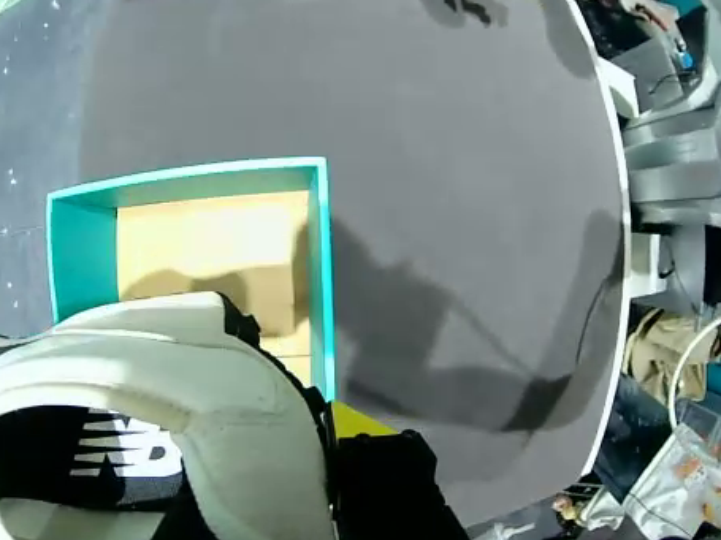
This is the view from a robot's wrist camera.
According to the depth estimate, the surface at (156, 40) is 0.353 m from the camera.
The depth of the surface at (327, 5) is 0.399 m.
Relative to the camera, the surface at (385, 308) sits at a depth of 0.447 m.
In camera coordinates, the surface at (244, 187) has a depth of 0.351 m.
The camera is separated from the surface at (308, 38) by 0.399 m.
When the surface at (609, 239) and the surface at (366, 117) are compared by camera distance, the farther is the surface at (609, 239).
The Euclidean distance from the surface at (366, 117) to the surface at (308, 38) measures 0.154 m.
